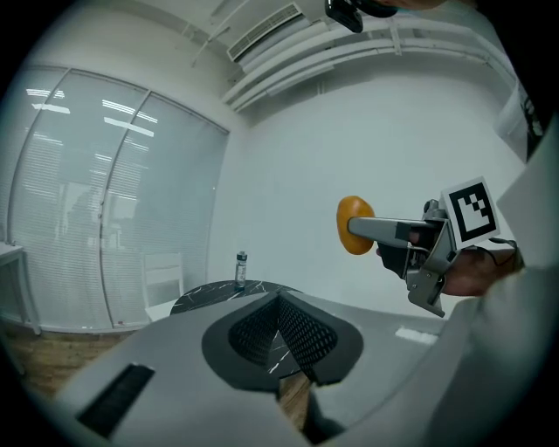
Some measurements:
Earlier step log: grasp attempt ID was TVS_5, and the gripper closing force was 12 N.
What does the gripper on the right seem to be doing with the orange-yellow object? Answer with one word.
Holding
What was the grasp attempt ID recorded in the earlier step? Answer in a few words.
TVS_5
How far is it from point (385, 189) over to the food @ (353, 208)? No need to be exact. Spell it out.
Thirty-one inches
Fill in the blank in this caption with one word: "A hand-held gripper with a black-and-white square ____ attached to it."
Marker
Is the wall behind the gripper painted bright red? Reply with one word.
No
